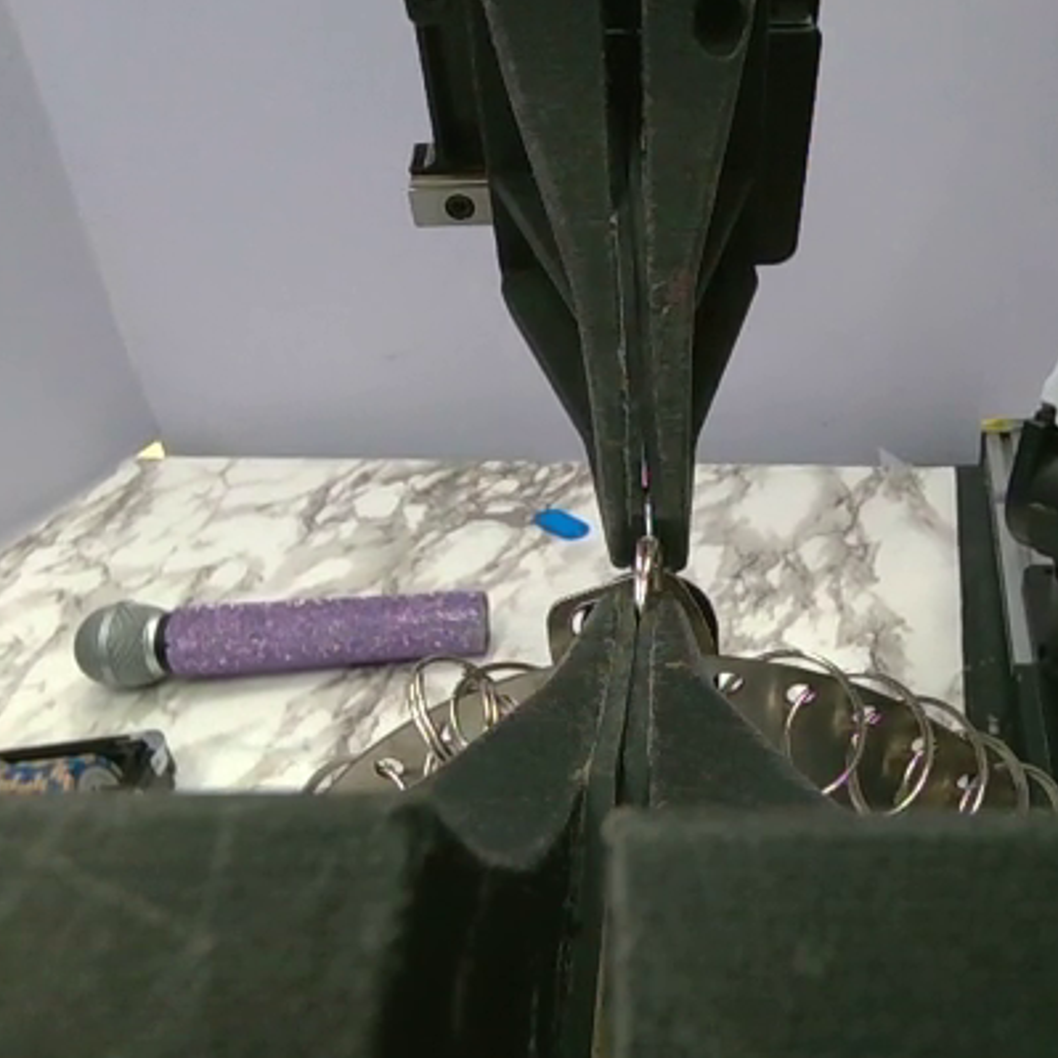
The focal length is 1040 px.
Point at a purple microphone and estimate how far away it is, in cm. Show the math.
Position in the image: (133, 643)
Edge pixels: (75, 647), (486, 633)
Span in pixels = sqrt((486 - 75)**2 + (647 - 633)**2) = 411 px
Actual span ~ 23.7 cm
Distance = focal length * actual span / span in pixels = 1040 * 23.7 / 411 = 60.0 cm
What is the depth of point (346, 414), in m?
0.920
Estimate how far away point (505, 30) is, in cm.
15.1
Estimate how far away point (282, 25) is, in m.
0.766
